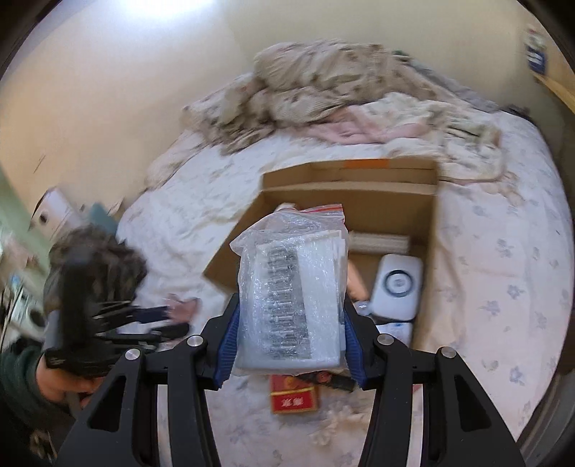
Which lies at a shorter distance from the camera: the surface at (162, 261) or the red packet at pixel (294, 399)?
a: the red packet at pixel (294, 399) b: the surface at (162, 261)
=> a
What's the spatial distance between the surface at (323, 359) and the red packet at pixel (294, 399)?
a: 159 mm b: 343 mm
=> a
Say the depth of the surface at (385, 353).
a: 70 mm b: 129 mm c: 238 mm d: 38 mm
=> a
